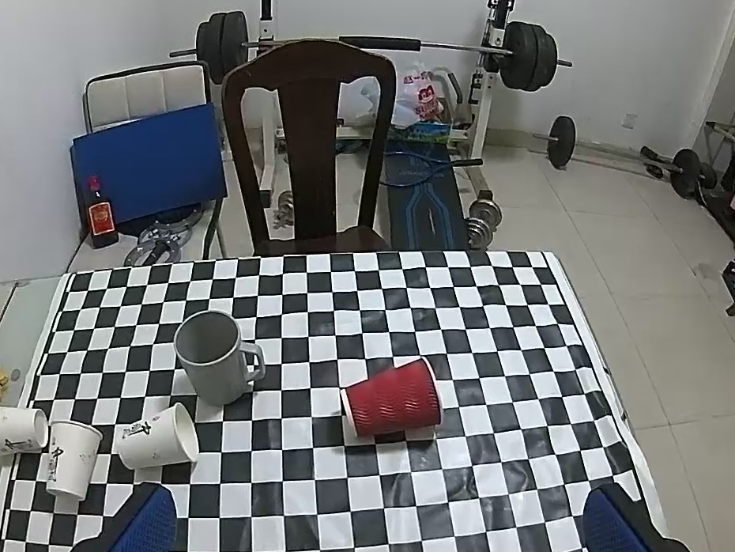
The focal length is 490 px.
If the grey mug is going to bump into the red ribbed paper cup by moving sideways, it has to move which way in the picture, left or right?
Right.
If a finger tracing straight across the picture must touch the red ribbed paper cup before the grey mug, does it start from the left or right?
Right.
